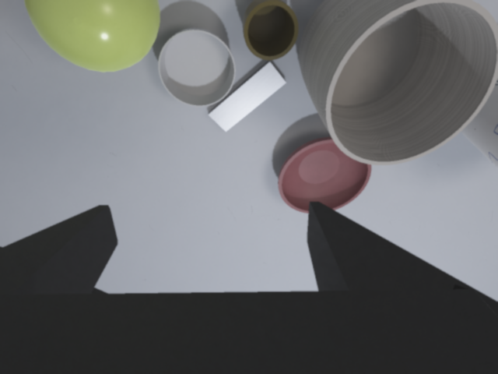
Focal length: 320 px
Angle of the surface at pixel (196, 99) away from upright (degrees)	10
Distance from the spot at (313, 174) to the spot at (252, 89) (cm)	10.7
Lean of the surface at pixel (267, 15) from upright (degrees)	90
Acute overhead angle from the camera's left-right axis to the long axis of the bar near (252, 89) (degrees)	40
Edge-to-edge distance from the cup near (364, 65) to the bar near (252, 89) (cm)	1.3
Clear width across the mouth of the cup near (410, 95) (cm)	8.7
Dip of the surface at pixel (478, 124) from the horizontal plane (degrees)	86
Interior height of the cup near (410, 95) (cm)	7.5
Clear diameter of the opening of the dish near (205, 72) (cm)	5.0
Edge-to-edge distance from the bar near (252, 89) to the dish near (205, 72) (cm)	0.8
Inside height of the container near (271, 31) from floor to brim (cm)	2.5
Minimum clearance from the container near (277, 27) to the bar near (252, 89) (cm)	1.0
